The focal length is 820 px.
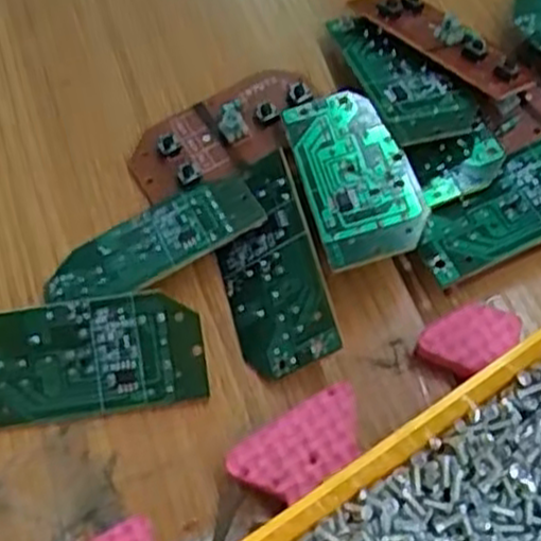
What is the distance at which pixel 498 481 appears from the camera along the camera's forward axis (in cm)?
17.0

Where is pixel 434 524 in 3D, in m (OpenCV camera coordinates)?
(0.034, 0.052, 0.170)

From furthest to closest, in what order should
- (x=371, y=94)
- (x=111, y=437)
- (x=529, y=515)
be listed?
(x=371, y=94)
(x=111, y=437)
(x=529, y=515)

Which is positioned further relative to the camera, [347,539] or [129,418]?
[129,418]

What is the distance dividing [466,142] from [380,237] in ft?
0.15

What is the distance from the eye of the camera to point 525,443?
0.17 metres

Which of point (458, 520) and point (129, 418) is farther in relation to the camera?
point (129, 418)

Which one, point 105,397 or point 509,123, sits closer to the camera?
point 105,397

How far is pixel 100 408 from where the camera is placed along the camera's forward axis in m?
0.21

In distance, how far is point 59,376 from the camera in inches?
8.35

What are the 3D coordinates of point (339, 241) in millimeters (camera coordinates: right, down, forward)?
(18, -7, 208)

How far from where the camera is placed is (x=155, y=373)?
0.21 metres

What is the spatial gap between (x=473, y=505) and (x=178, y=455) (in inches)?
2.99

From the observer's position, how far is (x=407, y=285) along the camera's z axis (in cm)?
22.5

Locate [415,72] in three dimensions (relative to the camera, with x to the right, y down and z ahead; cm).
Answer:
(4.3, -5.9, 24.0)

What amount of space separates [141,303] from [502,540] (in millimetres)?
102

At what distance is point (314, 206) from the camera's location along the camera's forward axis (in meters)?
0.22

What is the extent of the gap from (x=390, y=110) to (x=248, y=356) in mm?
80

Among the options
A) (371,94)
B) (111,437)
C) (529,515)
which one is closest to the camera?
(529,515)

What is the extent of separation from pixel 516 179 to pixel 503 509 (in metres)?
0.09

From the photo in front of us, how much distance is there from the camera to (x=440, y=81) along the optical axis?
237 millimetres

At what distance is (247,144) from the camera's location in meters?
0.24
